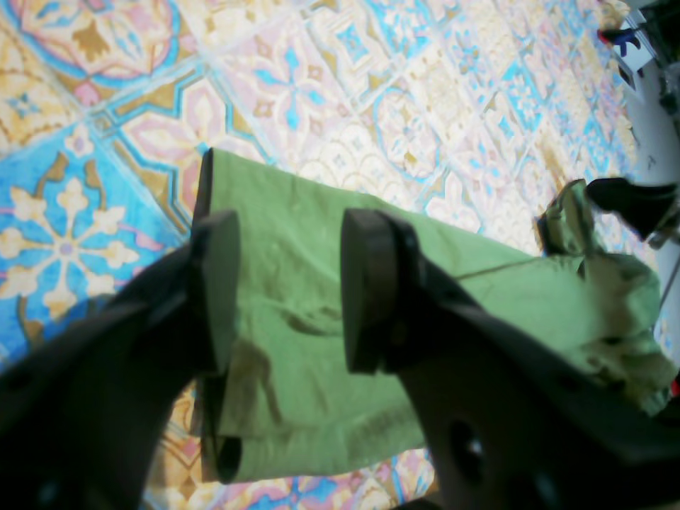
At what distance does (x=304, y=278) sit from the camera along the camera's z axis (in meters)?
0.231

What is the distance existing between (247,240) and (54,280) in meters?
0.093

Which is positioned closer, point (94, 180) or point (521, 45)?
point (94, 180)

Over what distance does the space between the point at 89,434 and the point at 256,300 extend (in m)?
0.139

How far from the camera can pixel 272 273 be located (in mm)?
218

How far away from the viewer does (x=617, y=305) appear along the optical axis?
49.4 cm

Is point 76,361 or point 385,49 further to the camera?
point 385,49

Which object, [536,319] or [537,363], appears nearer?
[537,363]

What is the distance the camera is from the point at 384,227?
0.309 ft

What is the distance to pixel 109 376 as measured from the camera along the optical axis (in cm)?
6.3

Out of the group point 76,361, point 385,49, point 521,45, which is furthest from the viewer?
point 521,45

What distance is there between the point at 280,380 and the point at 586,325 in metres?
0.419

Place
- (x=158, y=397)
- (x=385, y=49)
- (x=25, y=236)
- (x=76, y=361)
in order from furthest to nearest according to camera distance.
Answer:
(x=385, y=49) > (x=25, y=236) > (x=158, y=397) > (x=76, y=361)

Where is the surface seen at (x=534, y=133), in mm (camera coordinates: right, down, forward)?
(250, -158, 526)

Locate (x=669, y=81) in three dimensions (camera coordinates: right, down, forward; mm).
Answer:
(904, -478, 1141)

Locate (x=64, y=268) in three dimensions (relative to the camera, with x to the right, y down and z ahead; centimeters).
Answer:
(-12.3, 0.6, 16.1)

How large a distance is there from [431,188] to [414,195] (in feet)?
0.093

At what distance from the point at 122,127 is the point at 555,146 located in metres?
0.564

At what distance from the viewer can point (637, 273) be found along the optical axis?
1.663 feet

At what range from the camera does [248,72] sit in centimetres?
24.7

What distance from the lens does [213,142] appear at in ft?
0.728

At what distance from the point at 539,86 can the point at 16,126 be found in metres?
0.612

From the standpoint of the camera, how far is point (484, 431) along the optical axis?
0.071m
